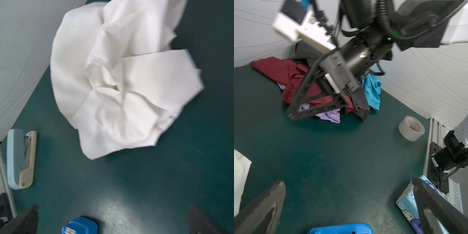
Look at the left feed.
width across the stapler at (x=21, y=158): 7.7 cm
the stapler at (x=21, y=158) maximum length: 16.4 cm
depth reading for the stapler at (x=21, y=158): 43.8 cm
